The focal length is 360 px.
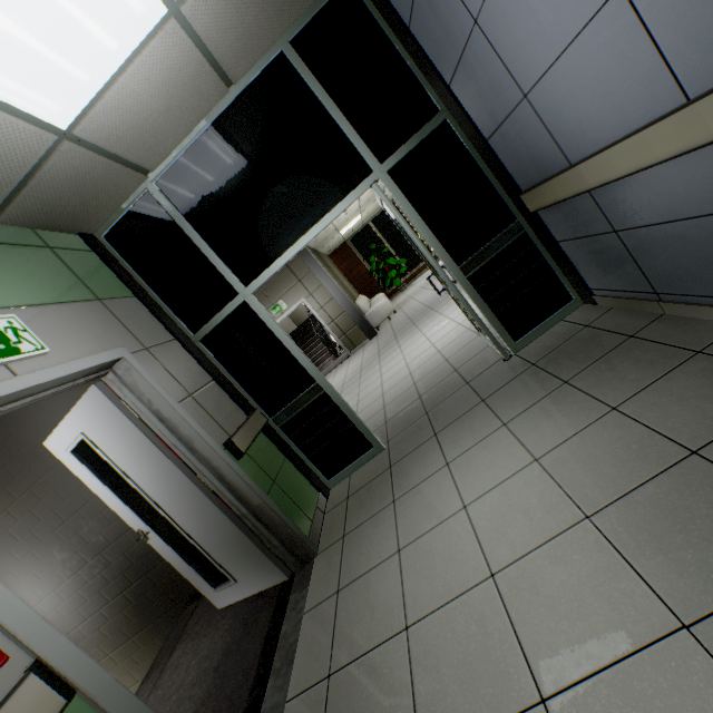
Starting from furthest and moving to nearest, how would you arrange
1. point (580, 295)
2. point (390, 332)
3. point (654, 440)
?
point (390, 332) → point (580, 295) → point (654, 440)

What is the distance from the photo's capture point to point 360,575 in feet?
7.50

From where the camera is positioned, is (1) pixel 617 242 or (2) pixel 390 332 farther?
(2) pixel 390 332

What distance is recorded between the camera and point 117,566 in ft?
12.9

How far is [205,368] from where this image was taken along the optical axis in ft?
10.8

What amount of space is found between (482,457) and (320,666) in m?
1.52

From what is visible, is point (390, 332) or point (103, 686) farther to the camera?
point (390, 332)

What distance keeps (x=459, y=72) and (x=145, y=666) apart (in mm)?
6721

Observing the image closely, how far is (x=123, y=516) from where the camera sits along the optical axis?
304 centimetres

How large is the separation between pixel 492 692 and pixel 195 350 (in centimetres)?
314

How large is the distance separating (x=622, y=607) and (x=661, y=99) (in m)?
1.93

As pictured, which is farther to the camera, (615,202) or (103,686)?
(615,202)

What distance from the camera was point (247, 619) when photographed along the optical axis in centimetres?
277

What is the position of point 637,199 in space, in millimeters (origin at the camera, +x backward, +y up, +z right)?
(-1884, 827, 1486)

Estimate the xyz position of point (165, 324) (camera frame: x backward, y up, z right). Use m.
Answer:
(-3.22, 0.29, -1.73)

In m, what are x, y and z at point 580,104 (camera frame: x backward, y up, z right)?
(-1.77, 1.26, 1.12)

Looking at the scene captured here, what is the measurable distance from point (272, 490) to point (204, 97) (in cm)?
318

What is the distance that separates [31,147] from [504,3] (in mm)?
2747

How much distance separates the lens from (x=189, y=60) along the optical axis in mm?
2416

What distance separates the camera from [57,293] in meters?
2.44

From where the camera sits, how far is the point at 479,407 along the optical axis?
2.97 m

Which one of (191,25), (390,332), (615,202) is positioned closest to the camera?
(615,202)

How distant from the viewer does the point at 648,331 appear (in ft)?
7.48
